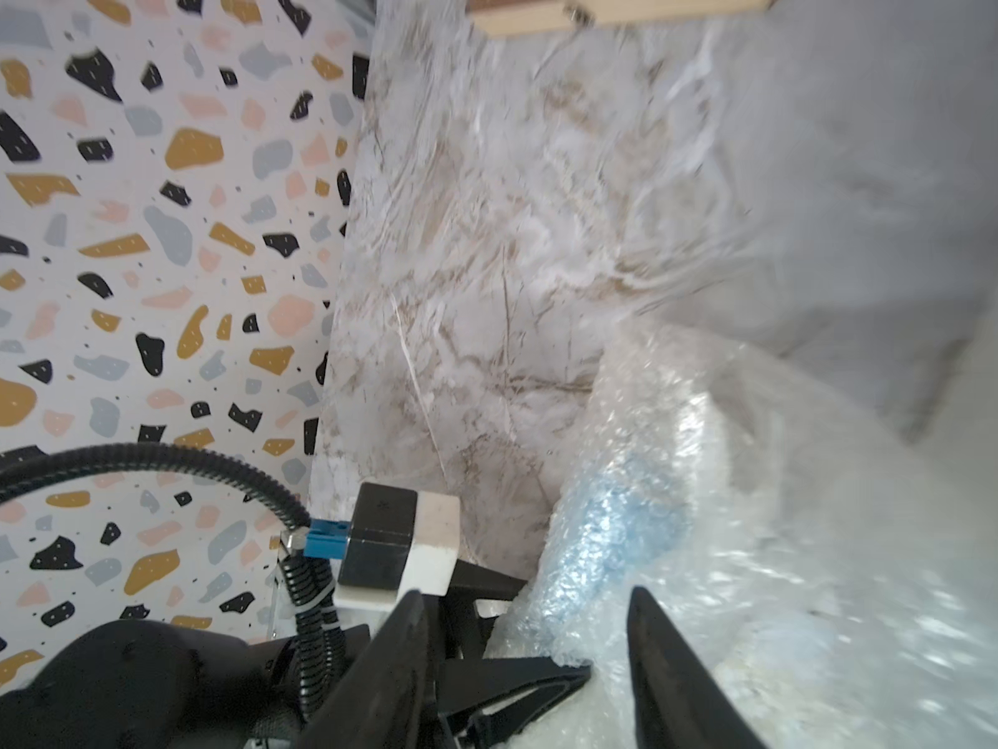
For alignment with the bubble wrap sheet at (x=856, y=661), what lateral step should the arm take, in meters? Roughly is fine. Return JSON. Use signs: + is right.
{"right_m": 0.13}
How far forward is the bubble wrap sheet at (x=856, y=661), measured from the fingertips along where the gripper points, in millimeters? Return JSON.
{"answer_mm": 41}
